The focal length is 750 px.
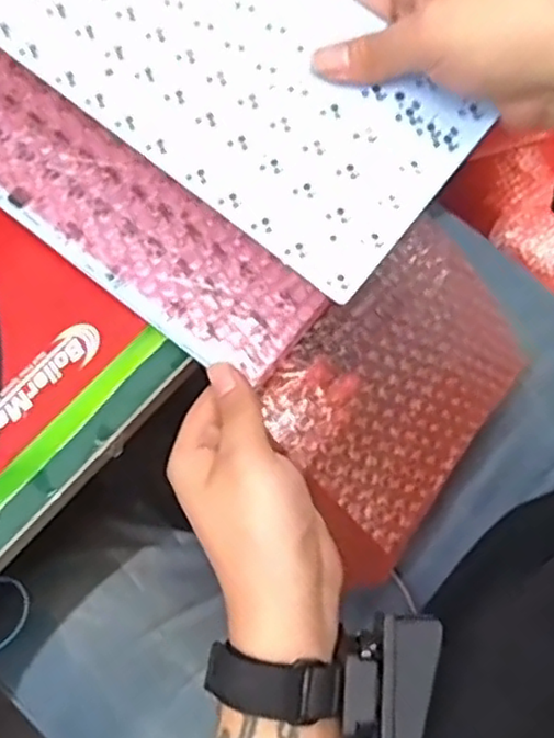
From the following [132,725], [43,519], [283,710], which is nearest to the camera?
[283,710]

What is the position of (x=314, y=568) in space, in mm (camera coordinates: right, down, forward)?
(17, 90, 343)

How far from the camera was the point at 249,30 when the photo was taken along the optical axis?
1.155ft

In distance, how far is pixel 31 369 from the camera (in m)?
0.395

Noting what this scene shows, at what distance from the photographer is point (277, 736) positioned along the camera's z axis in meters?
0.325

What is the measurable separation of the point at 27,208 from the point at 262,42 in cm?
15.5

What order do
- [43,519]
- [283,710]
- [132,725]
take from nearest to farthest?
[283,710]
[43,519]
[132,725]

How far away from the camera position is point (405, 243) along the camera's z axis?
1.370 feet

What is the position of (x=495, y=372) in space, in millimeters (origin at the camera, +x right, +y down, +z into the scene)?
(130, 2, 448)

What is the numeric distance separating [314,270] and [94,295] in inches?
5.38

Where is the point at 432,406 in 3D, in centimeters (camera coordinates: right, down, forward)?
(8.6, 2.0, 41.6)

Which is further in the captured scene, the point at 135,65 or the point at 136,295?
the point at 136,295

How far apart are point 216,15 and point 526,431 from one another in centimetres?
31.2

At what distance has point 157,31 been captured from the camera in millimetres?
354

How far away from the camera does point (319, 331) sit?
1.309 ft

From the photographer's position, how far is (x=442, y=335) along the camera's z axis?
1.381ft

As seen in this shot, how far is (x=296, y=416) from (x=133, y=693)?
240mm

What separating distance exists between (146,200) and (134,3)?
3.85 inches

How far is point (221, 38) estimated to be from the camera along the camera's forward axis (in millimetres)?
352

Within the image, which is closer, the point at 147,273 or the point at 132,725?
the point at 147,273

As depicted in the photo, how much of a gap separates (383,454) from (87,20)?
0.860ft

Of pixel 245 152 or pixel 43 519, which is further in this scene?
pixel 43 519

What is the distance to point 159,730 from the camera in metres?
0.484
